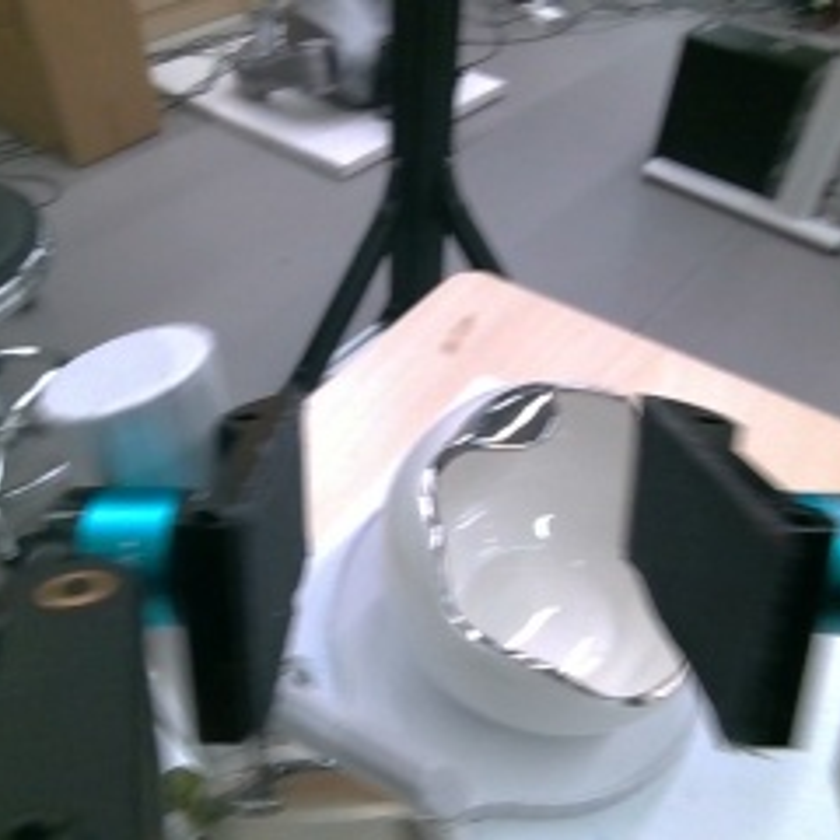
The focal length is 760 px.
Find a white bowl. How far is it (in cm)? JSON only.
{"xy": [505, 481], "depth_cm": 32.8}
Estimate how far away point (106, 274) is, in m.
1.61
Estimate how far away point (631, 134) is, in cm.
210.1
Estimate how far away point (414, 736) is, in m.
0.30
